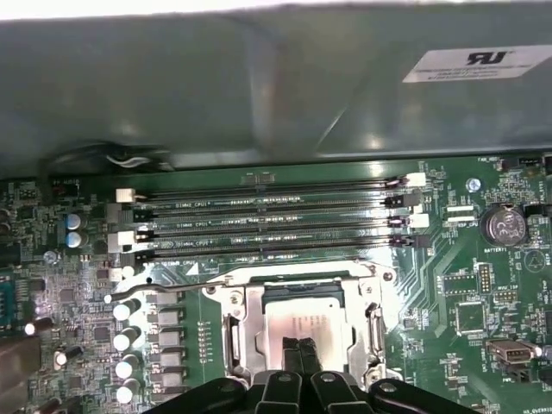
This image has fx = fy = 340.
What distance separates the cpu at pixel (298, 323) from the camera? Report lengths in cm. Number only.
17.2
which one closer to camera, pixel (455, 376) or pixel (359, 141)?
pixel (359, 141)
How far is pixel (429, 191) from where the picture was taken? Report lengths in cm. Number only.
18.6
From the camera, how far is pixel (99, 84)? Report lengths in cm. Number only.
8.6
what depth is pixel (418, 389) at
Report lengths in cm. Number only.
10.3
